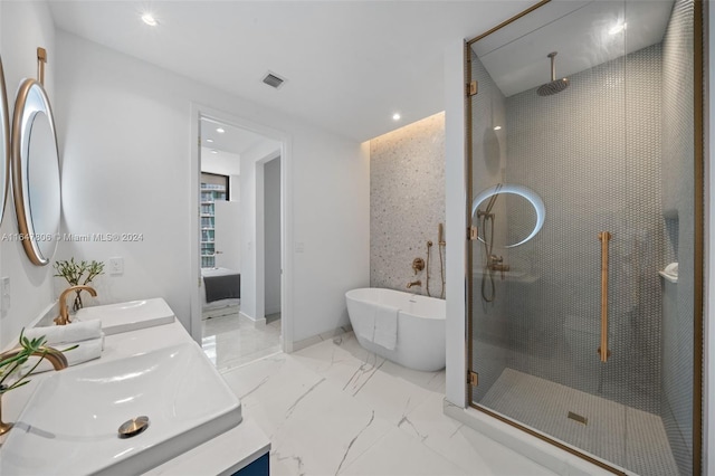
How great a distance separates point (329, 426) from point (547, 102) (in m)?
2.51

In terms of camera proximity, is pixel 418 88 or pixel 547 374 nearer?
pixel 547 374

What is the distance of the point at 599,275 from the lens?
1.52 metres

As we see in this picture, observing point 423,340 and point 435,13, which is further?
point 423,340

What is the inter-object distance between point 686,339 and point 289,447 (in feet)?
6.78

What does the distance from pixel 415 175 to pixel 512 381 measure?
7.39ft

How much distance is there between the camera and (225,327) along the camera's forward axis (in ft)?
12.1

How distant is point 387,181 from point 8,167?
307cm

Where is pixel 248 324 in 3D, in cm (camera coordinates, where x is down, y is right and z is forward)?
(123, -155, 381)

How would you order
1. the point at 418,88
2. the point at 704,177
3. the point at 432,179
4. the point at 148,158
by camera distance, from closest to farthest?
the point at 704,177 → the point at 148,158 → the point at 418,88 → the point at 432,179

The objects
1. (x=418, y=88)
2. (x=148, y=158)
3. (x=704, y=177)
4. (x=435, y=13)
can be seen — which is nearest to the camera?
(x=704, y=177)

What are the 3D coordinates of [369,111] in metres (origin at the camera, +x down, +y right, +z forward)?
(-1.29, 0.12, 2.73)

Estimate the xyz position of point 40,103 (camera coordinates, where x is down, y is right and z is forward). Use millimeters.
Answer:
(-624, -1469, 1245)

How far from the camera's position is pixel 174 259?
208 centimetres

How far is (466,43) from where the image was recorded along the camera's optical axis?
1783mm

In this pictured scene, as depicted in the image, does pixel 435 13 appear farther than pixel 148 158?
No

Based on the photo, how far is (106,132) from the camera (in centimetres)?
181

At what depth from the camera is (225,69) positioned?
6.75 ft

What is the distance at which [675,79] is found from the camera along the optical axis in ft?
4.11

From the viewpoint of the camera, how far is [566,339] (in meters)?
1.67

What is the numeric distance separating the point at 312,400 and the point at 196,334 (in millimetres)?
1073

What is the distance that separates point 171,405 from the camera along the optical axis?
34.6 inches

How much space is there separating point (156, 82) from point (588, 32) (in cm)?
285
